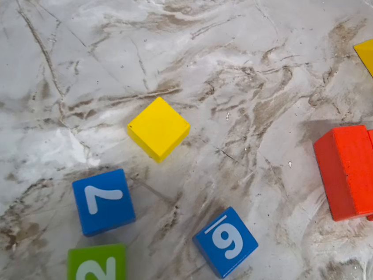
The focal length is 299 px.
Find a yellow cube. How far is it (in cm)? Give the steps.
Location: (158, 129)
Endpoints: (141, 147), (176, 111)
Size in pixels = √((176 - 141)² + (147 - 111)²) = 50 px
True size ≈ 3.3 cm
Distance from the camera = focal length × true size / size in pixels = 299 × 3.3 / 50 = 19.7 cm
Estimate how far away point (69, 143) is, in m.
0.20
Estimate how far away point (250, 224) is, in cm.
20.9
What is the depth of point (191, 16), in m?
0.25
